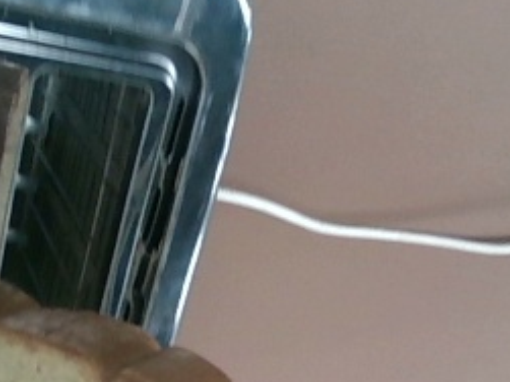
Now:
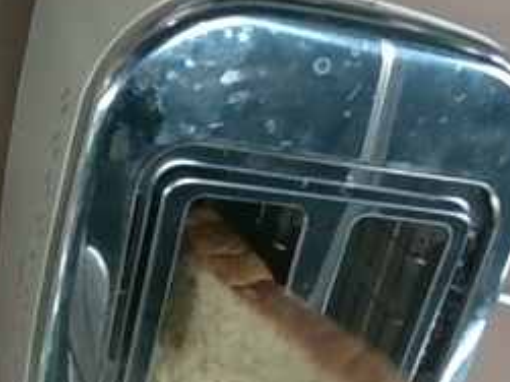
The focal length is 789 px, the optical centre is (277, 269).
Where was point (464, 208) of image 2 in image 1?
[167, 70]
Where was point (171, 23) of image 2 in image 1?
out of view
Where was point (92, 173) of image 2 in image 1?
out of view
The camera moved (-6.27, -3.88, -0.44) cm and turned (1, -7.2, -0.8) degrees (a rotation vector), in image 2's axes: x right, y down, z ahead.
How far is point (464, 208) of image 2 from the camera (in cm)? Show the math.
In image 1: (167, 70)
Lens distortion: small
Without the rotation = (167, 70) rotated by (-1, 7.2, 0.8) degrees = (270, 86)
Parallax in x = 270 − 464 = -194 px
Pixels from centre = 270 − 277 = -7 px
Depth = (focal length × move right − pixels from centre × move ahead) ÷ parallax = (789 × (-6.27) − (-7) × (-0.44)) ÷ (-194) = (-4947.03 − 3.08) ÷ (-194) = -4950.11 ÷ (-194) = 25.5 cm
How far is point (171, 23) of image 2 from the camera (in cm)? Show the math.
In image 1: out of view, so can't triangulate
Depth by eye ≈ 19.8 cm
